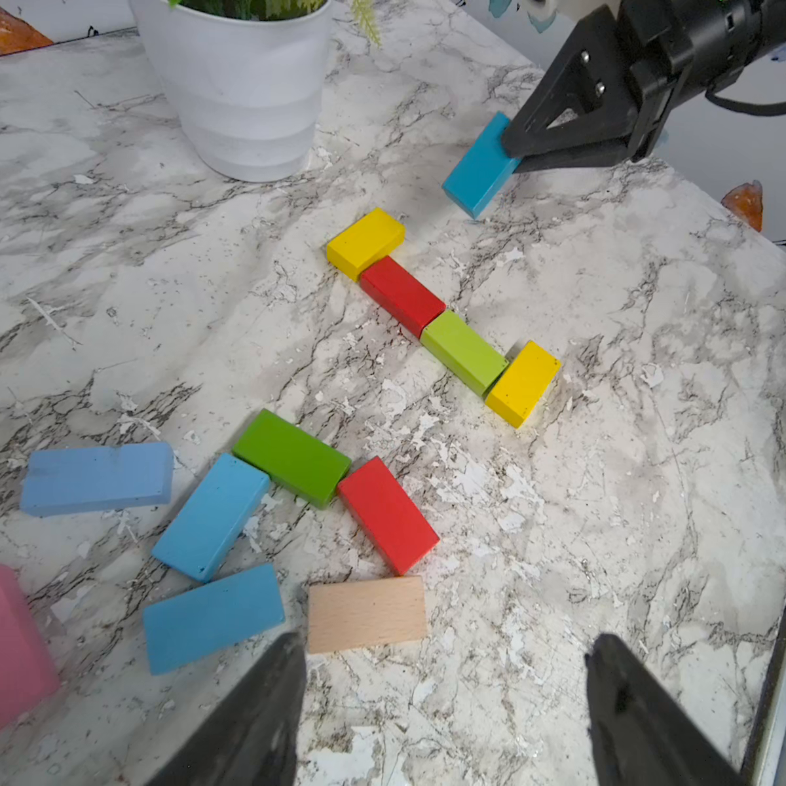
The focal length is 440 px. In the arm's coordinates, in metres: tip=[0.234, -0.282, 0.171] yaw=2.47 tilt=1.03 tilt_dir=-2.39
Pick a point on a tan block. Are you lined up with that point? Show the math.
Tan block: pixel (367, 613)
Where the gripper would land, going straight down: (370, 671)
Gap right in the image ≈ -0.005 m
Gap up in the image ≈ 0.024 m
Image right, in the arm's axes = (cos(yaw), sin(yaw)) = (cos(2.47), sin(2.47)) = (-0.783, 0.622)
Image up, in the arm's axes = (-sin(yaw), cos(yaw)) = (-0.622, -0.783)
Move = gap right × image right + gap up × image up = -0.005 × (-0.783, 0.622) + 0.024 × (-0.622, -0.783) = (-0.011, -0.022) m
New position = tip + move = (0.234, -0.282) + (-0.011, -0.022) = (0.223, -0.304) m
Distance to move = √((-0.011)² + (-0.022)²) = 0.025 m
Lined up (within 0.02 m)? 0.025 ≥ 0.02, so no
